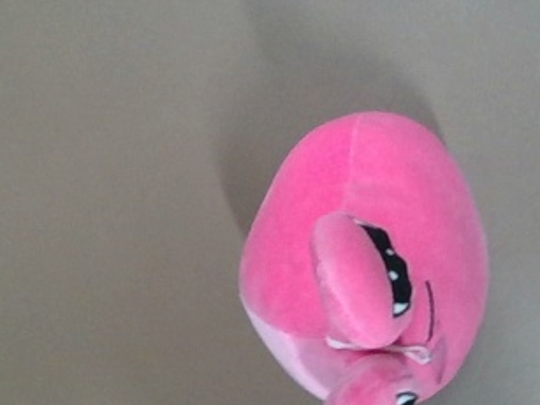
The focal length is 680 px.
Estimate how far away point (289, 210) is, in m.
0.35
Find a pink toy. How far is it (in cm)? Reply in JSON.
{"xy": [363, 265], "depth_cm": 27.9}
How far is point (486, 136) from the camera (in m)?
0.43
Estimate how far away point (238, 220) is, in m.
0.47
